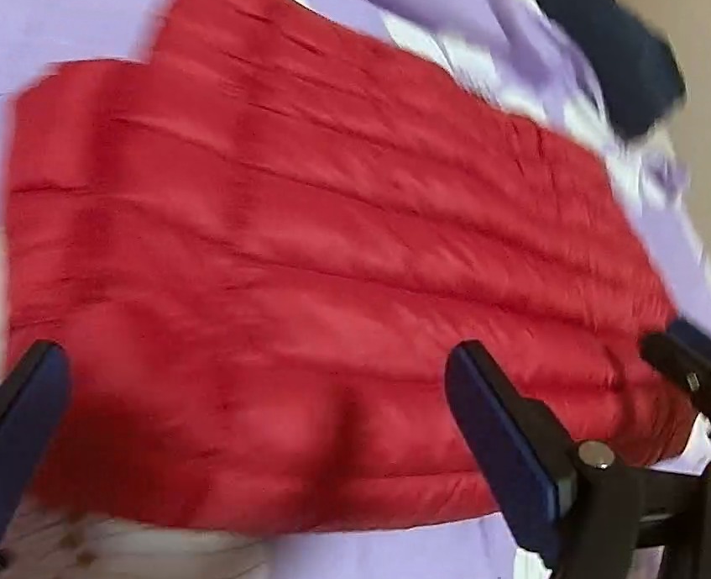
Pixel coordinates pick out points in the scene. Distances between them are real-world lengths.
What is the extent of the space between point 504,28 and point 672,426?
45.2 cm

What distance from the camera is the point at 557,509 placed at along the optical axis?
0.07 meters

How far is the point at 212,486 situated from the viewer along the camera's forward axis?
132 mm

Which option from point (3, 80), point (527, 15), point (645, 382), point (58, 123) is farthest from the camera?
point (527, 15)

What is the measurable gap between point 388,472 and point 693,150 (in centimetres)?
133.4

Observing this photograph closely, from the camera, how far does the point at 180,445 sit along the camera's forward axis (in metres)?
0.13

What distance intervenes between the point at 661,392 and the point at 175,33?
0.34 m

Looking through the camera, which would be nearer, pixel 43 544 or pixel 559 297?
pixel 43 544

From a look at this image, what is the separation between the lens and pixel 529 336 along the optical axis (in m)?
0.23

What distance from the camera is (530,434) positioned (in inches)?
3.41

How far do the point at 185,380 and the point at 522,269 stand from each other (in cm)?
17.6

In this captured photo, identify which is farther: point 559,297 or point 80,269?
point 559,297

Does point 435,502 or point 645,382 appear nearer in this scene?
point 435,502

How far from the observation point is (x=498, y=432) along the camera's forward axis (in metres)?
0.09

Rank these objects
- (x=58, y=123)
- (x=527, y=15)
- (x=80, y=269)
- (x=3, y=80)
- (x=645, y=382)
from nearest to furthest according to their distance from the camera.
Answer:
(x=80, y=269), (x=58, y=123), (x=3, y=80), (x=645, y=382), (x=527, y=15)

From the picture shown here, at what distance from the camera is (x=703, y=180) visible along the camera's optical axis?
106.6cm

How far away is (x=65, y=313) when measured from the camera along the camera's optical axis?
0.13 metres

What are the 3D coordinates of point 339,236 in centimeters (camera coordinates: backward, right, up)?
(-19.4, -0.6, 2.0)

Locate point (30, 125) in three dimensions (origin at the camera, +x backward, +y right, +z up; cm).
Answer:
(-16.3, -12.4, 6.1)

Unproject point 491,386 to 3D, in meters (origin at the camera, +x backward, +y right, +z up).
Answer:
(-0.100, 0.028, -0.020)

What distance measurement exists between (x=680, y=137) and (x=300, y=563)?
137.7 centimetres

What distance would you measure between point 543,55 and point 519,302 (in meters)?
0.45

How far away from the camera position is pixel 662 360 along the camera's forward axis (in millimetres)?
281
